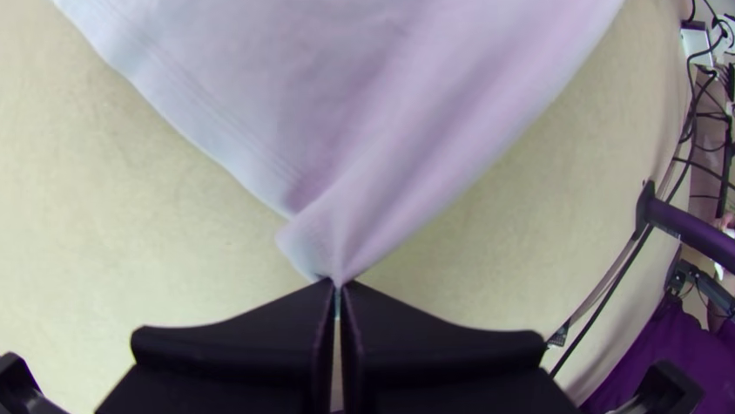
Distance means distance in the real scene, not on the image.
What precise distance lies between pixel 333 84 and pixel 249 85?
33mm

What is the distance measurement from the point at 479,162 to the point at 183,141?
13.2 centimetres

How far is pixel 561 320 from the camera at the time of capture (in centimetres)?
21.8

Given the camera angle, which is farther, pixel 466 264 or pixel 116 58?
pixel 466 264

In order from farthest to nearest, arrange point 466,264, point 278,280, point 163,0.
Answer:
point 466,264 → point 278,280 → point 163,0

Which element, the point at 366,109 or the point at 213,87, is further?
the point at 366,109

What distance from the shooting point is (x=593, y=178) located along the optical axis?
0.564 feet

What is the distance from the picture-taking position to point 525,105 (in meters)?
0.137

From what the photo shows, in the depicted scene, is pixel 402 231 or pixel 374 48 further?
pixel 402 231

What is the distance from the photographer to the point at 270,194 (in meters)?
0.118

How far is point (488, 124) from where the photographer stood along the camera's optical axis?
0.441 feet

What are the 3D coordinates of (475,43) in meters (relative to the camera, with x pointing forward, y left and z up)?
(0.121, -0.053, 0.077)

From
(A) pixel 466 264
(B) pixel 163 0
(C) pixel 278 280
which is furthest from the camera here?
(A) pixel 466 264

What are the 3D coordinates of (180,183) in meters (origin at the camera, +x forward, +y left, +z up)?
(0.105, 0.075, 0.010)

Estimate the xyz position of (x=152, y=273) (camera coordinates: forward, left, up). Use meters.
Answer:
(0.113, 0.100, -0.032)

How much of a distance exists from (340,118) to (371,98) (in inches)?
0.60

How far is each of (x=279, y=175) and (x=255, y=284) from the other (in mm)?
52

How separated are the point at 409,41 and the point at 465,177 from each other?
0.221ft

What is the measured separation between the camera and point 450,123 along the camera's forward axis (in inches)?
5.07

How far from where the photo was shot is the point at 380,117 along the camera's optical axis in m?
0.121

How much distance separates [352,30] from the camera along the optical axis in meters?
0.106

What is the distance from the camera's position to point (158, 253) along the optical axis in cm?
11.1

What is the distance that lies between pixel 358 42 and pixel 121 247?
0.140 metres
